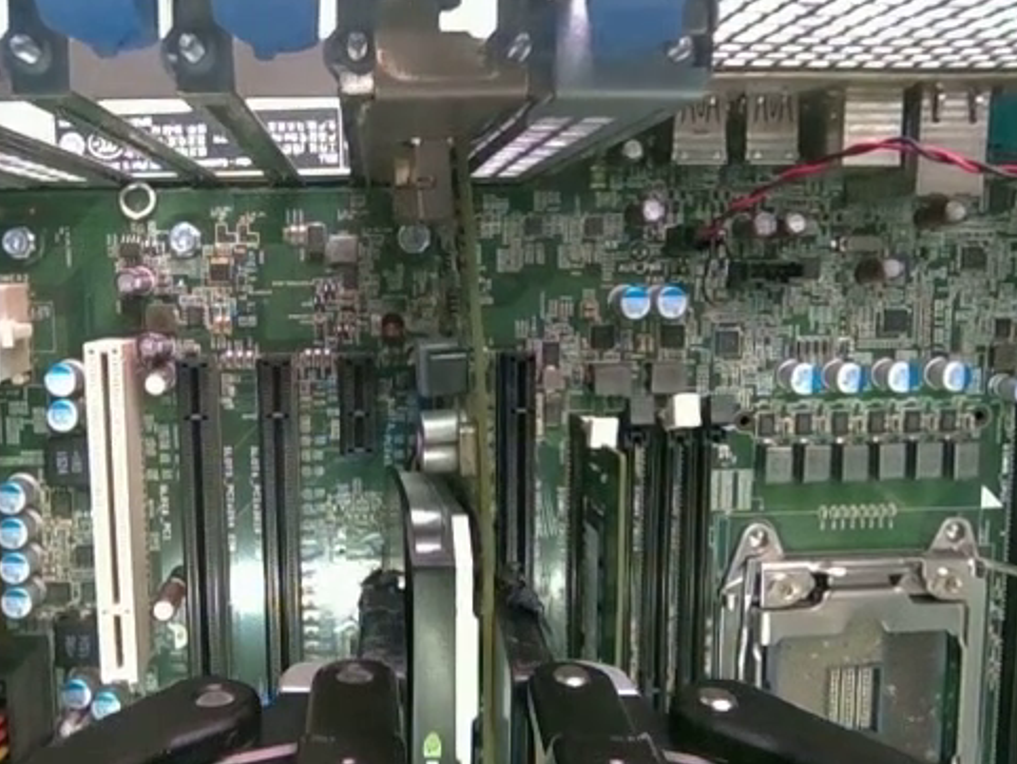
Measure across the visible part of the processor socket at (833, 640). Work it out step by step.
Real size ≈ 7.7 cm
Endpoints: (719, 633), (984, 650)
Size in the image = √((984 - 719)² + (650 - 633)²) = 266 px
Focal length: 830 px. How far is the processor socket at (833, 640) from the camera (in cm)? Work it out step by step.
Distance from the camera = focal length × real size / size in the image = 830 × 7.7 / 266 = 24.0 cm
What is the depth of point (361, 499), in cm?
22.0
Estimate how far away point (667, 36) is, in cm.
10.0
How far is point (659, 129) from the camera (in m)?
0.20
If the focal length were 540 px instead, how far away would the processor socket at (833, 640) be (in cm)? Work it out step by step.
Distance from the camera = focal length × real size / size in the image = 540 × 7.7 / 266 = 15.6 cm
